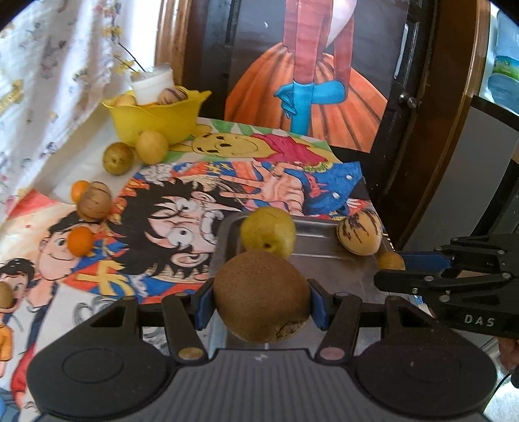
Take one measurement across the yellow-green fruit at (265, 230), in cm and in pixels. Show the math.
Actual size: about 5.1 cm
Edges: (240, 226), (296, 236)
Apparent size = sqrt((296 - 240)^2 + (236 - 226)^2) = 57 px
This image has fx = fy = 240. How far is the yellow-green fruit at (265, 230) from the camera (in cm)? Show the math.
Distance = focal length * actual size / apparent size = 240 * 5.1 / 57 = 21.5 cm
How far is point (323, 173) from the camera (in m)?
0.370
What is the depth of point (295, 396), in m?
0.043
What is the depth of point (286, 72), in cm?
66.9
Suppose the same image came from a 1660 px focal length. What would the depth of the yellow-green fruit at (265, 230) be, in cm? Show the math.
Distance = focal length * actual size / apparent size = 1660 * 5.1 / 57 = 148.5 cm
